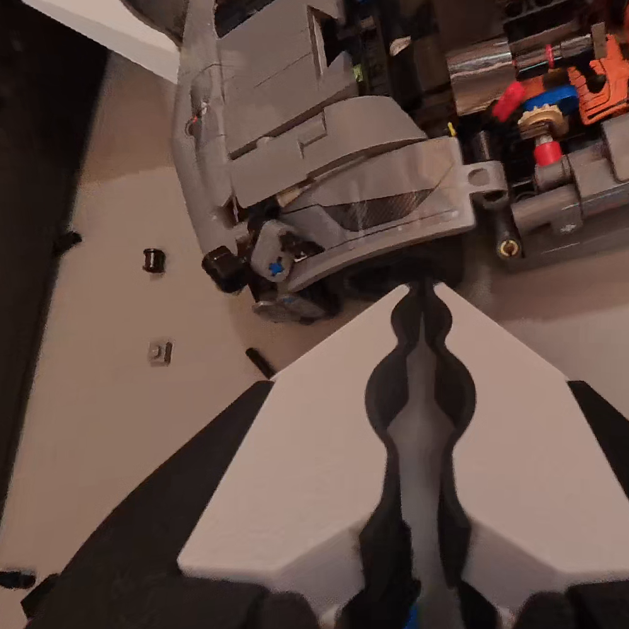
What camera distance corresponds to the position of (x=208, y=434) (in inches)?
3.45

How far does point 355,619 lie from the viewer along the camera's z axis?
0.15 meters

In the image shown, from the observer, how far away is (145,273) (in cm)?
22.3

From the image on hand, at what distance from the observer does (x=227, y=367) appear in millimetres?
196

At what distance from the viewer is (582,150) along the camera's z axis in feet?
0.36

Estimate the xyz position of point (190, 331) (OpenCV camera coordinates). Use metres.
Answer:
(-0.043, 0.007, 0.207)

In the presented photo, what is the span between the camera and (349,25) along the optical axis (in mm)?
141

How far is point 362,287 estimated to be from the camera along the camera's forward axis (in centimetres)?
14.8

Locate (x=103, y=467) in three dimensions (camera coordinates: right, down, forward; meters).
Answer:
(-0.075, 0.059, 0.211)

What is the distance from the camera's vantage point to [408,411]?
16.1cm

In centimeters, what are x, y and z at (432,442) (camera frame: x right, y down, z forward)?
(3.9, 4.1, 15.5)

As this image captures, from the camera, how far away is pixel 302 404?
0.09 meters
